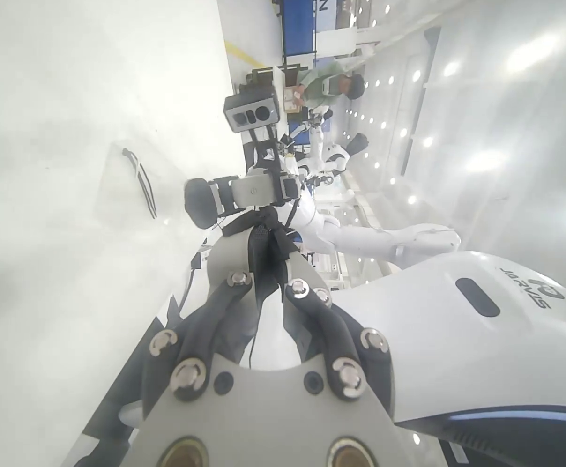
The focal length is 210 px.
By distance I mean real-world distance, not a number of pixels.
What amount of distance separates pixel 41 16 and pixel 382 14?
7.300 metres

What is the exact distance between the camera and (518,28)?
3500 millimetres

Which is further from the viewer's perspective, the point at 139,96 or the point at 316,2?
the point at 316,2

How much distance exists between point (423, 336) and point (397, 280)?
119 millimetres

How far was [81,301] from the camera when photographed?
206mm

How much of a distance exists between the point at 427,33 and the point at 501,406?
7.001 m

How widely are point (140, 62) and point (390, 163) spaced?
22.107 feet

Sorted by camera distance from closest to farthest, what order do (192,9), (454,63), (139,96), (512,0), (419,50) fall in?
(139,96), (192,9), (512,0), (454,63), (419,50)

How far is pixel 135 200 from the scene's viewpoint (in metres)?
0.275

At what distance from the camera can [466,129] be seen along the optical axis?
4279mm

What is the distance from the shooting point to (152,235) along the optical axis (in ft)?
0.996

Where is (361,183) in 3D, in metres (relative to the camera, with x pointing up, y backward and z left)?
(1.501, -6.406, -2.336)

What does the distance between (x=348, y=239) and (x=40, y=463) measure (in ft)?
2.068

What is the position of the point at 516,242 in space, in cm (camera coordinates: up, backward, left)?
(-16.5, -378.1, -399.4)

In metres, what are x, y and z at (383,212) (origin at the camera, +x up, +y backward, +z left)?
(0.569, -5.841, -2.721)

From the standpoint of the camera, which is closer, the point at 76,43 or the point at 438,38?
the point at 76,43

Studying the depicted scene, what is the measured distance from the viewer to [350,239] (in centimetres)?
61.8

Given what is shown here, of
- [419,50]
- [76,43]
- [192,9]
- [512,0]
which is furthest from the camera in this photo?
[419,50]

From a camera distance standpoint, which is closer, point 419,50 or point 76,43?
point 76,43

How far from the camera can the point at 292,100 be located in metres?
2.215

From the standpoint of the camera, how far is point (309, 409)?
0.173 ft

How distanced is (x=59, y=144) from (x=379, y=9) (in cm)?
730.7

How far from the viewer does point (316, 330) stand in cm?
7.7
